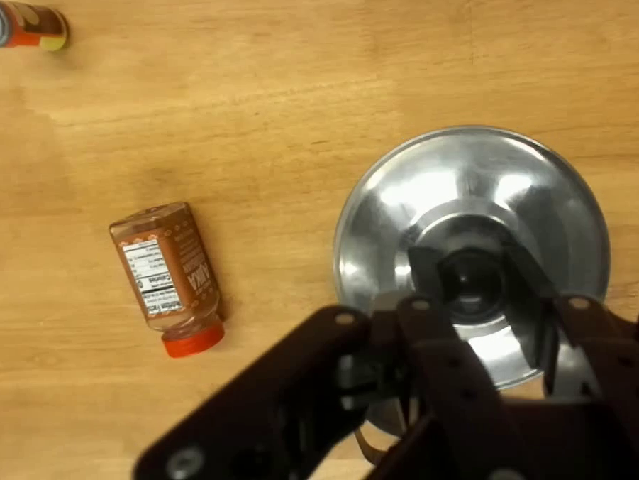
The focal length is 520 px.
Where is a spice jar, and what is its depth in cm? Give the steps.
Pixel: (155, 236)
Edge pixels: (146, 209), (197, 351)
Apparent span = sqrt((197 - 146)^2 + (351 - 209)^2) = 151 px
Physical span ≈ 10.8 cm
Depth = focal length * physical span / apparent span = 520 * 10.8 / 151 = 37.2 cm
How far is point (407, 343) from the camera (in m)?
0.11
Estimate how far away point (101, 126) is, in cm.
38.0
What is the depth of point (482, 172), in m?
0.18
